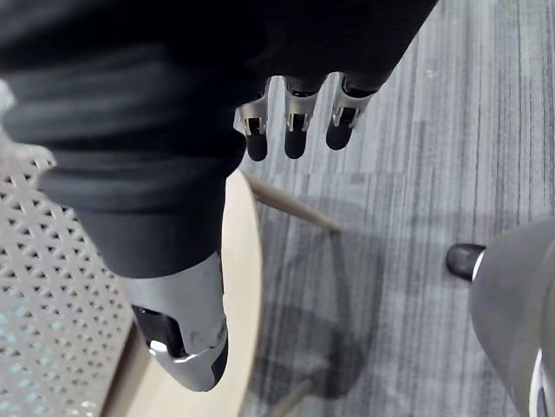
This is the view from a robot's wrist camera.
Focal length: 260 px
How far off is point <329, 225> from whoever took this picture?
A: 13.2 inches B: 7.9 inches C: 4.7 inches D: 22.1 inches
D
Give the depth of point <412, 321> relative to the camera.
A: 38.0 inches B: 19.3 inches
B
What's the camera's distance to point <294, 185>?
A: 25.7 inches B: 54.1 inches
A
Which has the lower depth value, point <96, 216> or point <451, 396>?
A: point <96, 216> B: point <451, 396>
A
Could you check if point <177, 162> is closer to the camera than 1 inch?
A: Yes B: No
B
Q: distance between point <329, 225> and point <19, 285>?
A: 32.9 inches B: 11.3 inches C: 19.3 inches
C
